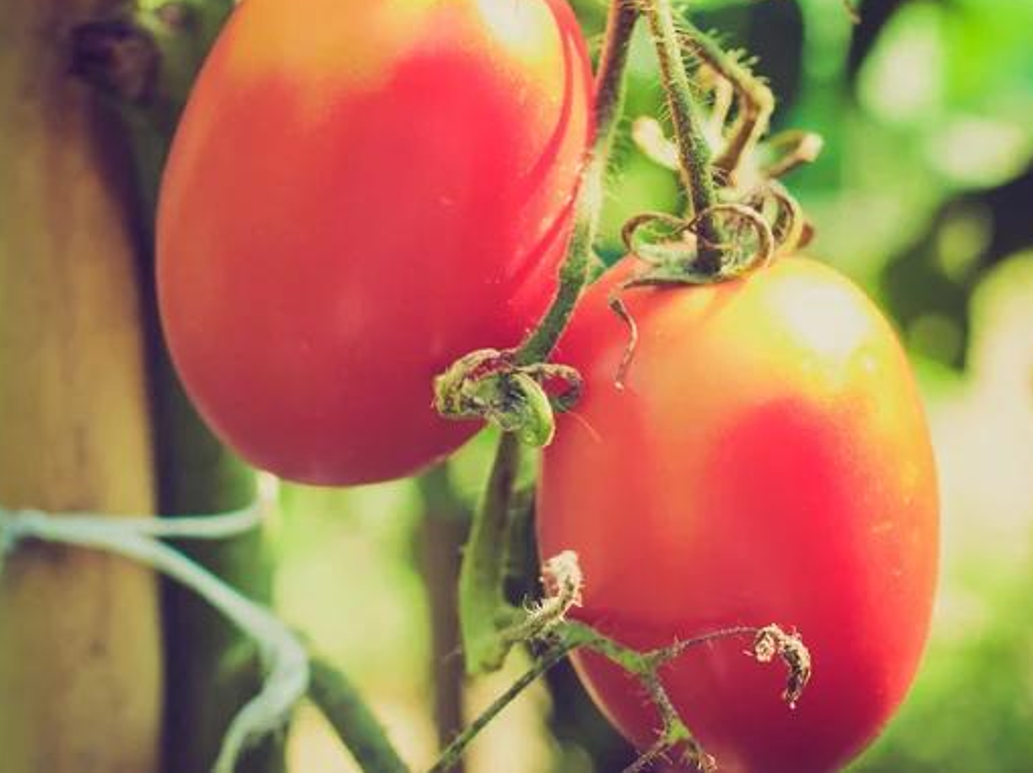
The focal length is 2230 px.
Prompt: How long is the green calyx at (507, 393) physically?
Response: 1.7cm

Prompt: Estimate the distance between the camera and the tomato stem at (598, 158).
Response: 28.9cm

